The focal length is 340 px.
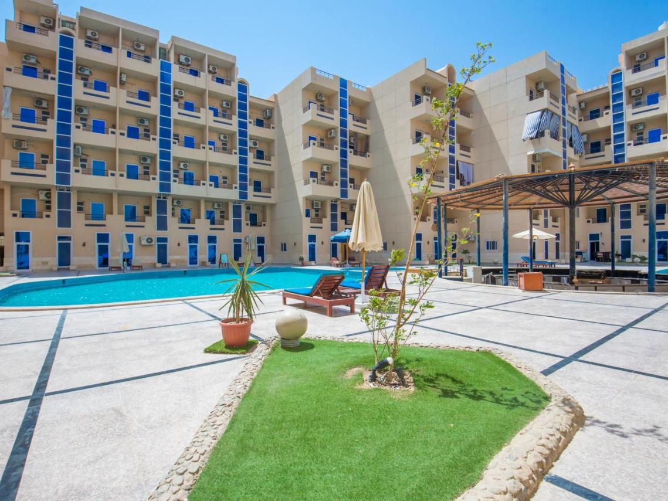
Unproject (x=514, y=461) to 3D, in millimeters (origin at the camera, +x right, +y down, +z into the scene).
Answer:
(1237, 1444, 2315)

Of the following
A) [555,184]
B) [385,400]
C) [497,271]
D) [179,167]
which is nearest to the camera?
[385,400]

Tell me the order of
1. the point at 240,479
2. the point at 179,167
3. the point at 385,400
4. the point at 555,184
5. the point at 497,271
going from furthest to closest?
the point at 179,167, the point at 497,271, the point at 555,184, the point at 385,400, the point at 240,479

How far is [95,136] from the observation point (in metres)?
23.2

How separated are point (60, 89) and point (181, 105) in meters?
7.31

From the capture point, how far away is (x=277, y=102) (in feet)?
104

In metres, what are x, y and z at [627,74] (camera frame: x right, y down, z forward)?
(25.85, -15.49, 29.49)

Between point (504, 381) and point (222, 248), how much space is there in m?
27.5

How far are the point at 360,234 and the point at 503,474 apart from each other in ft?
21.9

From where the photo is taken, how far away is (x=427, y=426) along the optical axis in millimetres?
2823

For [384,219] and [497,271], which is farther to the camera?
[384,219]

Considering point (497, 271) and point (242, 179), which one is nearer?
point (497, 271)

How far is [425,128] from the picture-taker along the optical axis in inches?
1169

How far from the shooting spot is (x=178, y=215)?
27.2m

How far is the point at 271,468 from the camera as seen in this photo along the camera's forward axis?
236 centimetres

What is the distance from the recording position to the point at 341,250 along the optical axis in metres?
30.8

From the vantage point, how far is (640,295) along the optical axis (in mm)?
9931

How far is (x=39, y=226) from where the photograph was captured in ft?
72.6

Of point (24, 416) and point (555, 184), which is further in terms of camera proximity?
point (555, 184)

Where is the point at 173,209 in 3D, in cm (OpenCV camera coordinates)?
(-1246, -319, 2713)

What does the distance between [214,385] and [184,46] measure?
30179 millimetres

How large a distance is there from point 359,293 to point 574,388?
251 inches

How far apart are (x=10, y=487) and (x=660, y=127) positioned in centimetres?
4140
